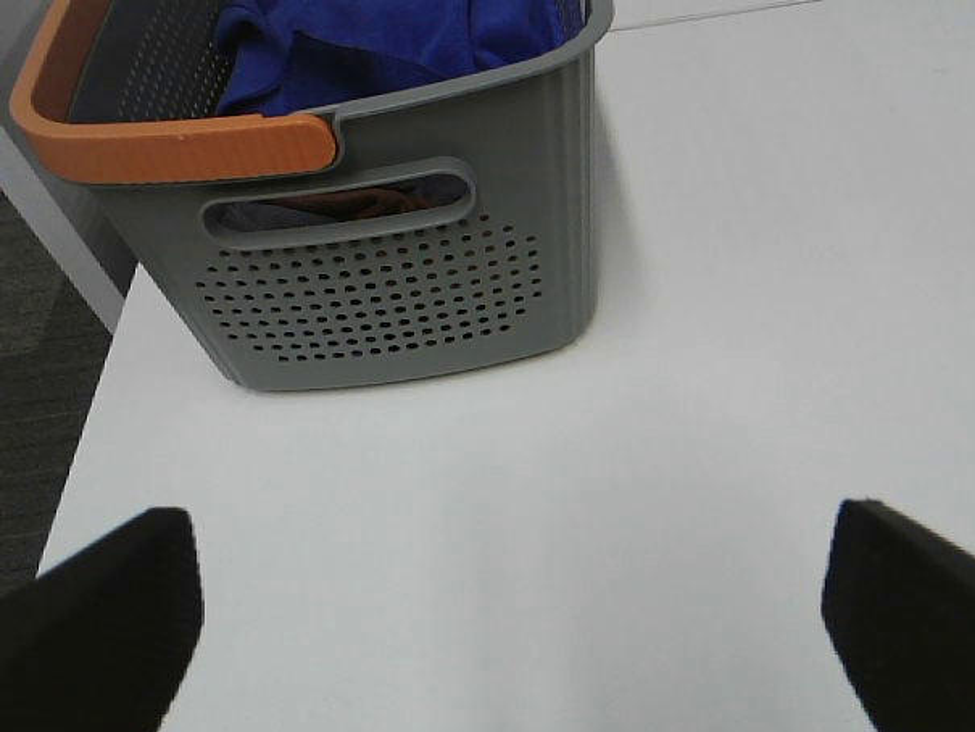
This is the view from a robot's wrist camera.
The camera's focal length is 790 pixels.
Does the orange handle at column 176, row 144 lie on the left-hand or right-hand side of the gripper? Left
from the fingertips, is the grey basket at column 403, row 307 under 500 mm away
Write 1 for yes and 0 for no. 1
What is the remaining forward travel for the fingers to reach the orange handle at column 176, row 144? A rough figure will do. 22 cm
